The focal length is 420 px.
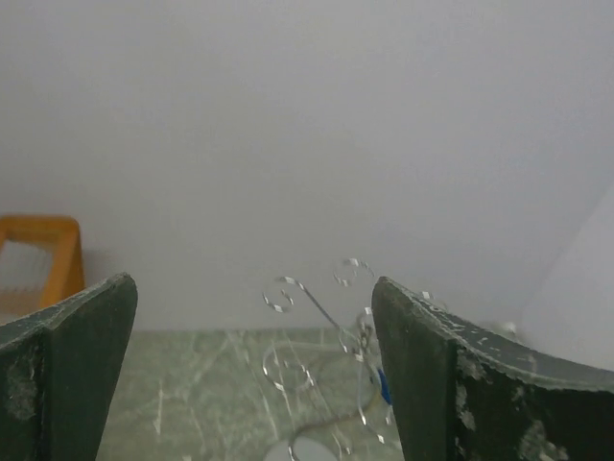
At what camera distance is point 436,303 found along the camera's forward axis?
98.4cm

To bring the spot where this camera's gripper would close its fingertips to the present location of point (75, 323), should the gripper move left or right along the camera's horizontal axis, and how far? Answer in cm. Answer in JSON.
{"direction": "left", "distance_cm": 3.8}

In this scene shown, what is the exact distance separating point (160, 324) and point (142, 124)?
416 millimetres

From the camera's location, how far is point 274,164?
687 millimetres

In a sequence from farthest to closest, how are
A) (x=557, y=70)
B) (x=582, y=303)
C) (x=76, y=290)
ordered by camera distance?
(x=582, y=303)
(x=557, y=70)
(x=76, y=290)

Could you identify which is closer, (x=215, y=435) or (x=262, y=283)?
(x=215, y=435)

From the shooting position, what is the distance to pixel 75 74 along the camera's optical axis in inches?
21.03

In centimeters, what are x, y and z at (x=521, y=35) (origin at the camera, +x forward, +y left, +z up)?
(66.9, -33.0, 30.2)

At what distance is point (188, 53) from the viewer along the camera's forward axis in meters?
0.558

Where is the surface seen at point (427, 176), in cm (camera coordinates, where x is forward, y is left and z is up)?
(77.7, -21.7, 9.9)

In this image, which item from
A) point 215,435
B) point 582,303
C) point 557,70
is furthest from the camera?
point 582,303

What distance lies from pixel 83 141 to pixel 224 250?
0.300 meters

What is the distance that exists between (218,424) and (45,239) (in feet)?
1.310

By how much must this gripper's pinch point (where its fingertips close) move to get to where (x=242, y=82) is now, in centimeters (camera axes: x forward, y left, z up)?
(45.2, 7.6, 23.5)

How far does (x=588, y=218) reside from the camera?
0.940 metres

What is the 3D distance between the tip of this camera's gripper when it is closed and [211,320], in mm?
740

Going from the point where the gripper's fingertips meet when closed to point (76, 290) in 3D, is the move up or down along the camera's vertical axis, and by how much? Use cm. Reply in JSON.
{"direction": "down", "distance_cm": 7.3}

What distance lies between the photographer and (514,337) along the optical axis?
1.062 m

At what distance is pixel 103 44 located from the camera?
0.523 m

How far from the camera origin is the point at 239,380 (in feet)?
2.477

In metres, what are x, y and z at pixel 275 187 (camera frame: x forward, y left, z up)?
(0.712, 0.055, 0.073)

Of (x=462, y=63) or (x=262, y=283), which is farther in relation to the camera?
(x=262, y=283)

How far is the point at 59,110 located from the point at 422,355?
2.039ft

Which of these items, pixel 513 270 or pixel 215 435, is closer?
pixel 215 435

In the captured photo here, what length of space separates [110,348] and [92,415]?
0.020m

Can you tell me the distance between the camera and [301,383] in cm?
78.3

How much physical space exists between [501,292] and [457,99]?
1.717 ft
